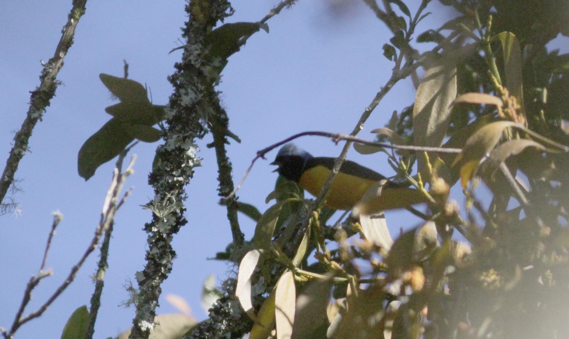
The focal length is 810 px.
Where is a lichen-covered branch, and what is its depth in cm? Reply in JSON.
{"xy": [225, 169], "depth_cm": 50.5}
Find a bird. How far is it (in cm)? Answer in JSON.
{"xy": [342, 182], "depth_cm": 58.2}
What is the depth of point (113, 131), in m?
0.487
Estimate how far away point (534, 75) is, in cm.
41.7
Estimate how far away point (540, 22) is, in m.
0.419
